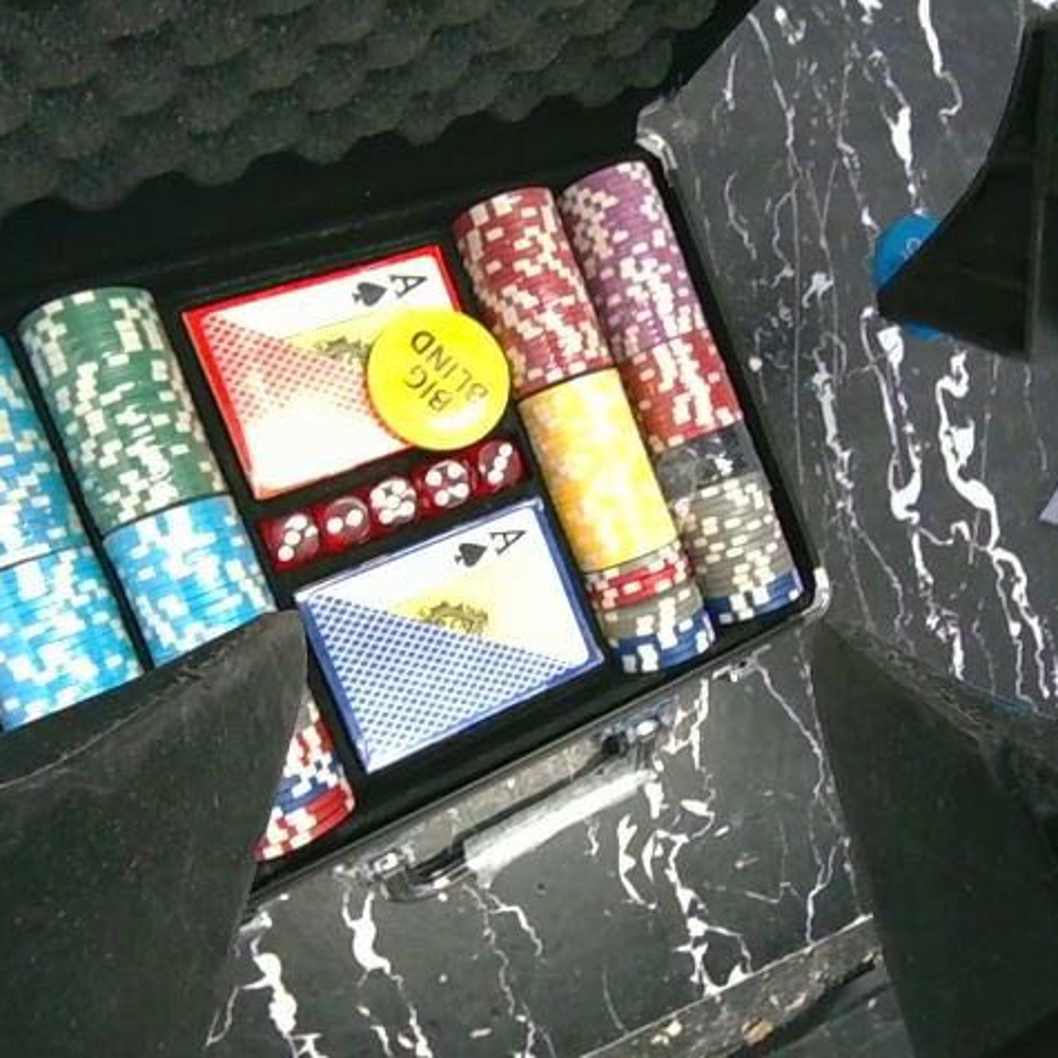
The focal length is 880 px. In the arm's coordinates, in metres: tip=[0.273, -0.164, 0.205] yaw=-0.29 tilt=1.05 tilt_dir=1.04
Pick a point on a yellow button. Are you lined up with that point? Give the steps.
Yellow button: at (439, 373)
Going straight down, the gripper lands at: (383, 641)
Offset right in the image ≈ 0.015 m
Offset up in the image ≈ 0.092 m
Image right, in the arm's axes = (cos(yaw), sin(yaw)) = (cos(-0.29), sin(-0.29)) = (0.958, -0.286)
Image up, in the arm's axes = (-sin(yaw), cos(yaw)) = (0.286, 0.958)
Move = offset right × image right + offset up × image up = 0.015 × (0.958, -0.286) + 0.092 × (0.286, 0.958) = (0.041, 0.084) m
New position = tip + move = (0.273, -0.164) + (0.041, 0.084) = (0.314, -0.080) m
Distance to move = √(0.041² + 0.084²) = 0.093 m
Lined up (within 0.02 m)? 0.093 ≥ 0.02, so no
